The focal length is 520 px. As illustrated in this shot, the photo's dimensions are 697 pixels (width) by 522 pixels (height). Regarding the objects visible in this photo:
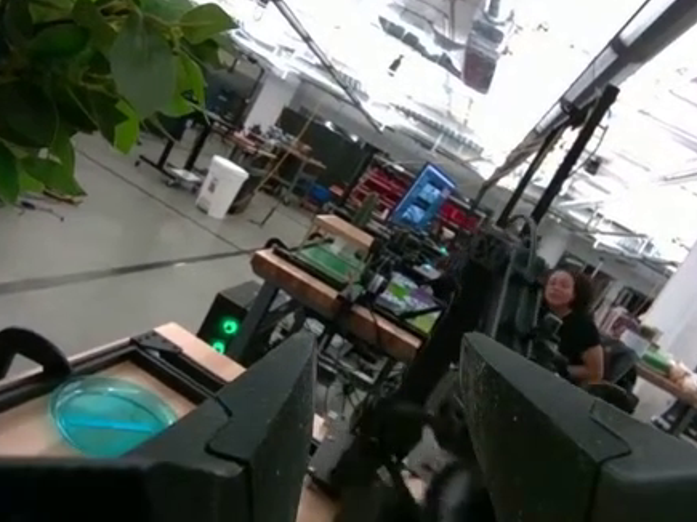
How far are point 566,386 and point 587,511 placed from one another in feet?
0.071

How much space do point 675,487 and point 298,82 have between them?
612.7 centimetres

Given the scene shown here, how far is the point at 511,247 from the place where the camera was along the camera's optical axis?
55.8cm

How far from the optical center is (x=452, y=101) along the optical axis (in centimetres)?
538.7

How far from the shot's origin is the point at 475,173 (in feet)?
17.799

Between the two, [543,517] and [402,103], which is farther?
[402,103]

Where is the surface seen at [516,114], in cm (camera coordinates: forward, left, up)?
(525.0, -170.1, 148.2)

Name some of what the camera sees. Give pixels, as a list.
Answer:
- person (572, 321)

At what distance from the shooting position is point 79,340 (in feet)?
8.284

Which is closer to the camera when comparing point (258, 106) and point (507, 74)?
point (507, 74)

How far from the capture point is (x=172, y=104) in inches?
8.06

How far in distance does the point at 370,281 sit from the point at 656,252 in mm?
4205

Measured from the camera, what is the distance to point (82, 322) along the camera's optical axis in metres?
2.677

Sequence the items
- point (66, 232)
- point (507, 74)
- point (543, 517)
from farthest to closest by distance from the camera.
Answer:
point (507, 74) > point (66, 232) > point (543, 517)

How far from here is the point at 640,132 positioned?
16.130 feet

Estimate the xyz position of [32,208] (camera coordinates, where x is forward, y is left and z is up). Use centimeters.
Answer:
(369.8, 226.6, 37.4)

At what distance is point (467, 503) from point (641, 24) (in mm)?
2614

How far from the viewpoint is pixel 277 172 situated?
19.641 feet
